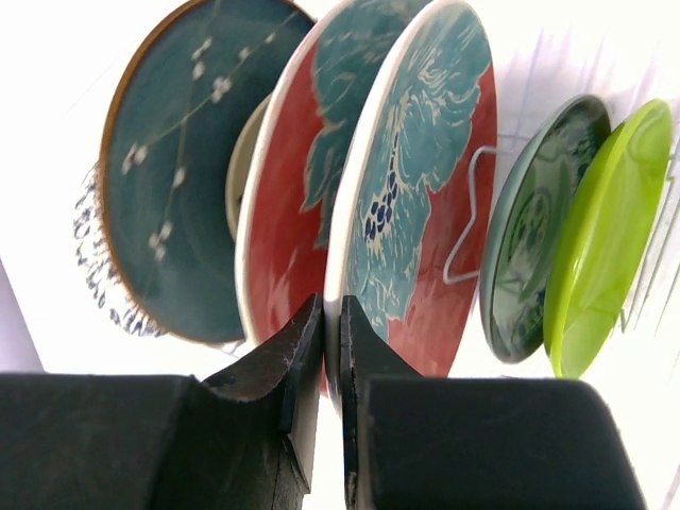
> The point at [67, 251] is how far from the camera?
57.1 centimetres
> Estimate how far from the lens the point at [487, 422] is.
3.2 centimetres
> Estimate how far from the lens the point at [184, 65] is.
20.1 centimetres
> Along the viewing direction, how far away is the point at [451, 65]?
19.8 centimetres
